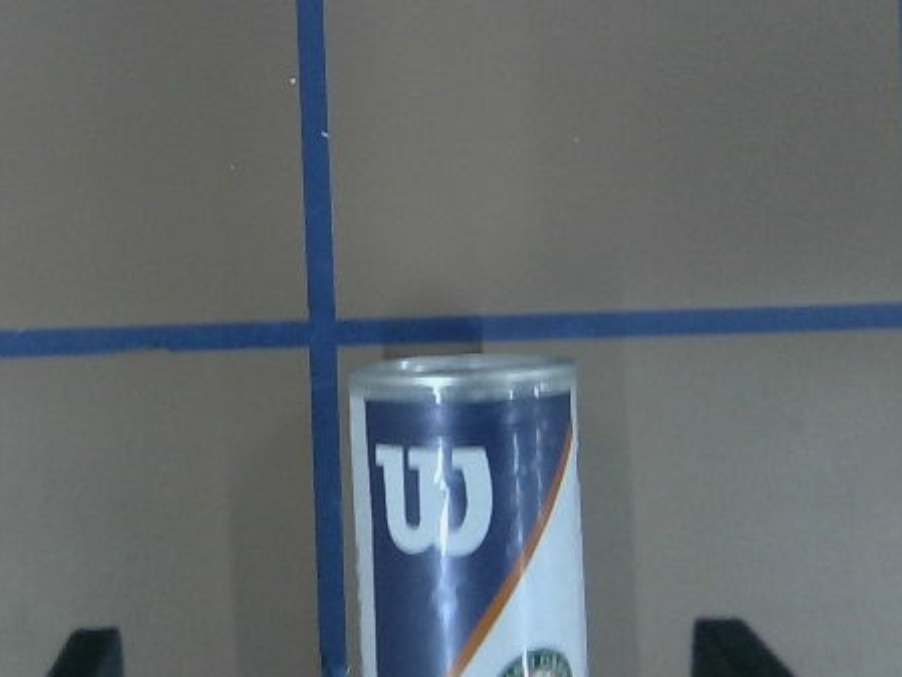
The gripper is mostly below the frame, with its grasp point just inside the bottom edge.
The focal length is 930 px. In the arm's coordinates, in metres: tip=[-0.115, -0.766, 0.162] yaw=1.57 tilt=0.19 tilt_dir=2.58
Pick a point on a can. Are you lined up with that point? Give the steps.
Can: at (463, 440)
Going straight down, the gripper lands at: (321, 497)
Offset right in the image ≈ 0.035 m
Offset up in the image ≈ 0.026 m
Image right, in the arm's axes = (cos(yaw), sin(yaw)) = (cos(1.57), sin(1.57)) = (0.001, 1.000)
Image up, in the arm's axes = (-sin(yaw), cos(yaw)) = (-1.000, 0.001)
Move = offset right * image right + offset up * image up = 0.035 * (0.001, 1.000) + 0.026 * (-1.000, 0.001) = (-0.026, 0.035) m
New position = tip + move = (-0.115, -0.766) + (-0.026, 0.035) = (-0.141, -0.731) m
Distance to move = sqrt((-0.026)^2 + 0.035^2) = 0.044 m
Lined up (within 0.02 m)? 0.044 >= 0.02, so no
